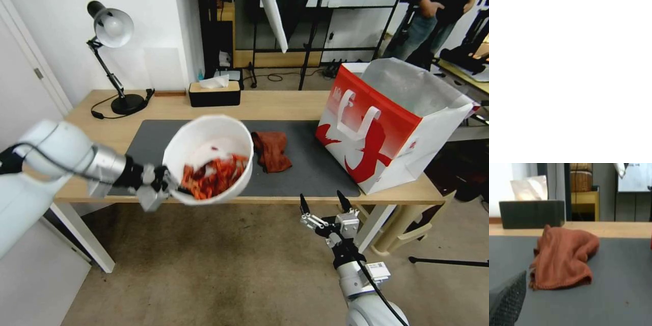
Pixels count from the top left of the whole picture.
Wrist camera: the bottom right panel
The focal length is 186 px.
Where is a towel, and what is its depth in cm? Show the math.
Position in the image: (563, 259)
Endpoints: (534, 256), (586, 264)
Span in the image = √((586 − 534)² + (264 − 256)²) = 53 px
Real span ≈ 9.2 cm
Distance from the camera = focal length × real span / span in the image = 186 × 9.2 / 53 = 32.3 cm
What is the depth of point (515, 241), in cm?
54.7
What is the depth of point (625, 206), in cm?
255.8
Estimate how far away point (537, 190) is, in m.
0.69
